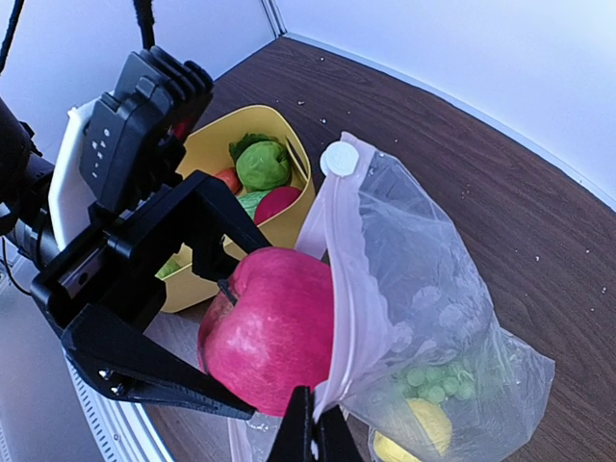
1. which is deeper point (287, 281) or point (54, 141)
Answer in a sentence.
My answer is point (54, 141).
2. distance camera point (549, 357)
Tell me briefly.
29.7cm or so.
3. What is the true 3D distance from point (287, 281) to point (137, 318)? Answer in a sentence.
It's about 9.0cm.
